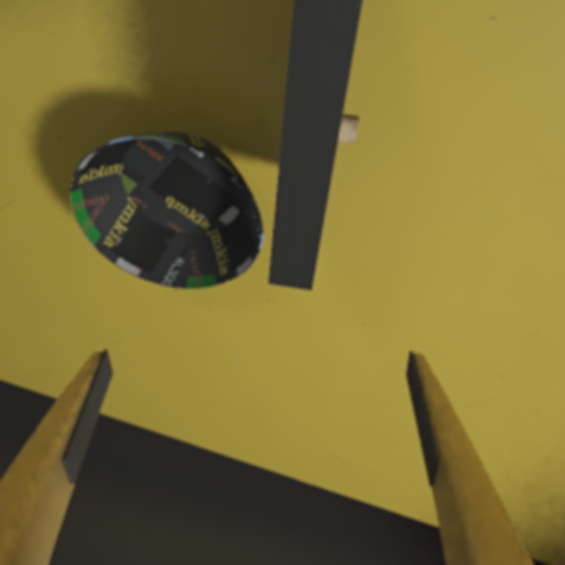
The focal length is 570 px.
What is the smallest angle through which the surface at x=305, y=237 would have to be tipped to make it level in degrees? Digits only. 0
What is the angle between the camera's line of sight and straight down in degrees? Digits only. 47
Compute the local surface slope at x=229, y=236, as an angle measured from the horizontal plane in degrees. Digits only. 60
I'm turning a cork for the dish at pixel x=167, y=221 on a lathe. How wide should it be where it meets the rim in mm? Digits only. 107
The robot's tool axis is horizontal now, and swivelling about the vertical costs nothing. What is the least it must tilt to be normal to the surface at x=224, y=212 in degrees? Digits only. 89
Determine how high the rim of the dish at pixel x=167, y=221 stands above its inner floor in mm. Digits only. 33
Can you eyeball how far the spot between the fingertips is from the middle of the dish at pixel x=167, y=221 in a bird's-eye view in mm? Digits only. 109
